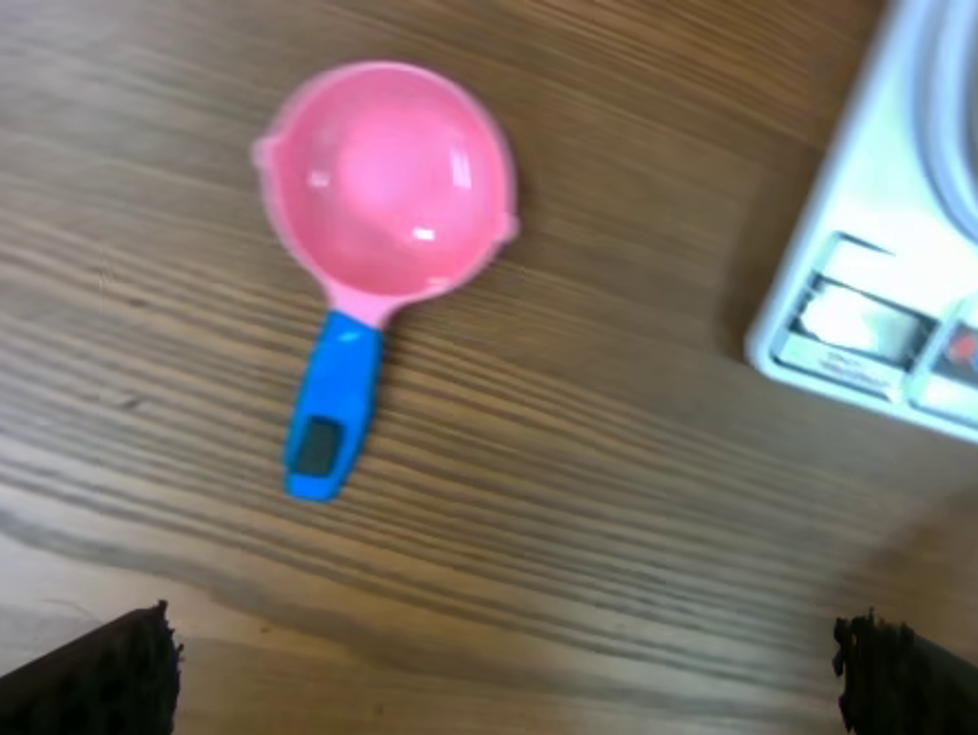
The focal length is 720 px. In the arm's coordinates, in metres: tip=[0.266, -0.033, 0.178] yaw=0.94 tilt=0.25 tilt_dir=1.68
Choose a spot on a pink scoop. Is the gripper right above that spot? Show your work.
Pink scoop: at (383, 156)
Where the gripper would land: (430, 348)
Error right in the picture ≈ -0.015 m
Error up in the picture ≈ 0.070 m
Picture right, in the arm's axes = (cos(yaw), sin(yaw)) = (cos(0.94), sin(0.94)) = (0.590, 0.808)
Picture up, in the arm's axes = (-sin(yaw), cos(yaw)) = (-0.808, 0.590)
Move = error right × picture right + error up × picture up = -0.015 × (0.590, 0.808) + 0.070 × (-0.808, 0.590) = (-0.065, 0.029) m
Target = tip + move = (0.266, -0.033) + (-0.065, 0.029) = (0.201, -0.004) m
Length of the move = √((-0.065)² + 0.029²) = 0.071 m
Lined up (within 0.02 m)? 0.071 ≥ 0.02, so no
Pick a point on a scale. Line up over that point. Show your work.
Scale: at (934, 322)
Where the gripper would land: (430, 348)
Error right in the picture ≈ 0.203 m
Error up in the picture ≈ 0.010 m
Picture right, in the arm's axes = (cos(yaw), sin(yaw)) = (cos(0.94), sin(0.94)) = (0.590, 0.808)
Picture up, in the arm's axes = (-sin(yaw), cos(yaw)) = (-0.808, 0.590)
Move = error right × picture right + error up × picture up = 0.203 × (0.590, 0.808) + 0.010 × (-0.808, 0.590) = (0.112, 0.170) m
Target = tip + move = (0.266, -0.033) + (0.112, 0.170) = (0.378, 0.137) m
Length of the move = √(0.112² + 0.170²) = 0.204 m
Lined up already (within 0.02 m)? 0.204 ≥ 0.02, so no
